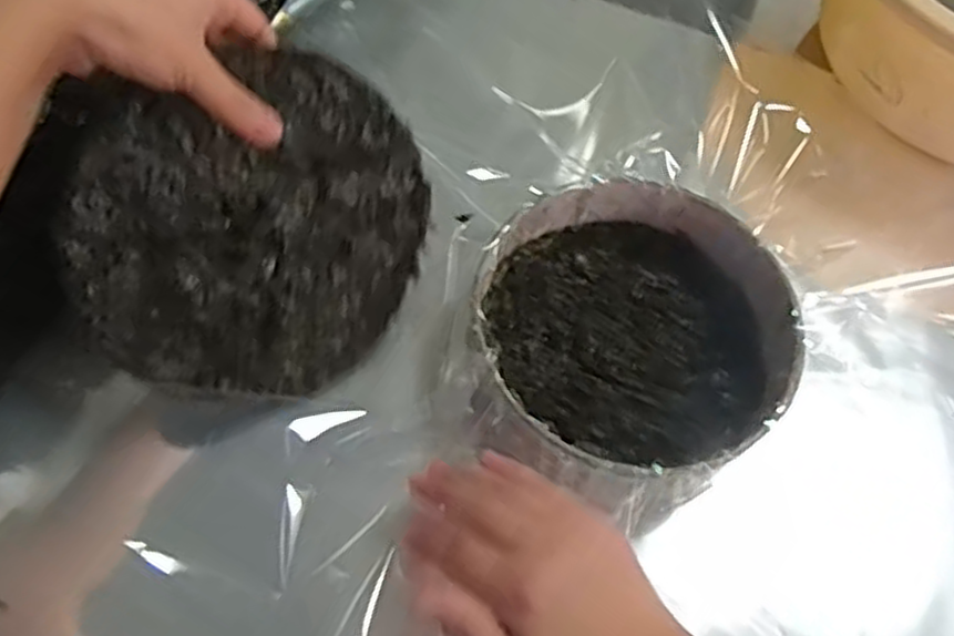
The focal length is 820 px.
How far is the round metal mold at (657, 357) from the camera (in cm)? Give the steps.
Opposite edges: (636, 179), (636, 538)
Actual span ≈ 21.9 cm
Span in the image = 538 - 179 = 359 px
Distance from the camera = focal length × actual span / span in the image = 820 × 21.9 / 359 = 50.0 cm
